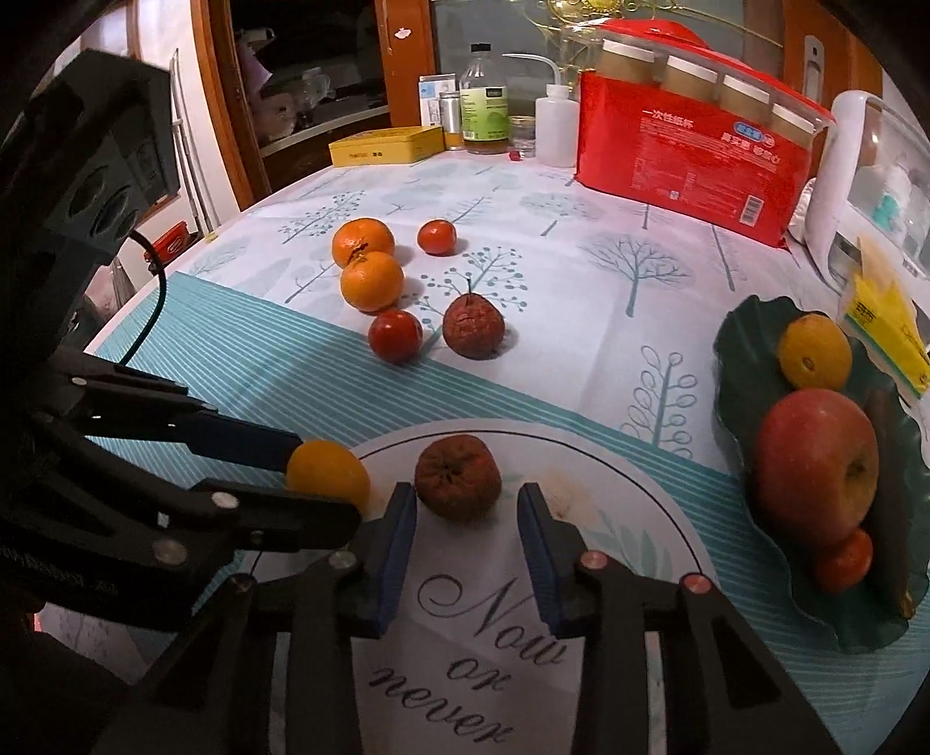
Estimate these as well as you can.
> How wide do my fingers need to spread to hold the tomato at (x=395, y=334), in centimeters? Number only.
2.8
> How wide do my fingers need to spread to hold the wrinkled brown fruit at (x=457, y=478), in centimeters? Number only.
2.9
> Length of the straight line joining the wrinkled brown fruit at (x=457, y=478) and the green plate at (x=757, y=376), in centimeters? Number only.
18.0
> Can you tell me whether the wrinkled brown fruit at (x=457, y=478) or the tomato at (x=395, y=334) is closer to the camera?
wrinkled brown fruit
